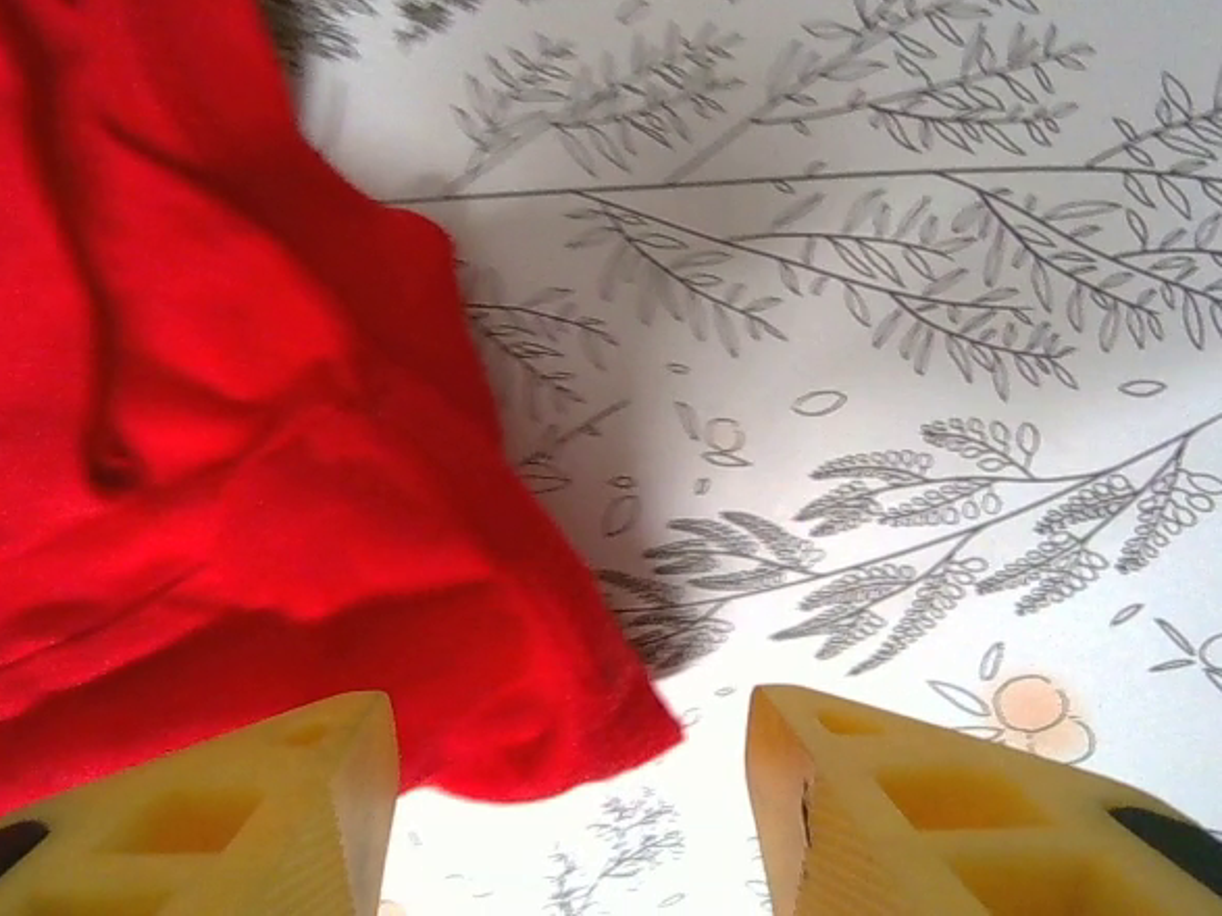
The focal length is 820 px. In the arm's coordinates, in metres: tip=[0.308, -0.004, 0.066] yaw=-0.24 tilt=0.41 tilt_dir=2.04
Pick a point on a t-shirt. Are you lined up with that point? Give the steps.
T-shirt: at (161, 396)
Spot straight below the gripper: (651, 571)
Gap right in the picture ≈ -0.085 m
Gap up in the picture ≈ 0.034 m
Picture right, in the arm's axes = (cos(yaw), sin(yaw)) = (cos(-0.24), sin(-0.24)) = (0.971, -0.238)
Picture up, in the arm's axes = (-sin(yaw), cos(yaw)) = (0.238, 0.971)
Move = gap right × picture right + gap up × picture up = -0.085 × (0.971, -0.238) + 0.034 × (0.238, 0.971) = (-0.074, 0.053) m
Goal = tip + move = (0.308, -0.004) + (-0.074, 0.053) = (0.234, 0.049) m
Distance to move = √((-0.074)² + 0.053²) = 0.091 m
Lined up (within 0.02 m)? 0.091 ≥ 0.02, so no
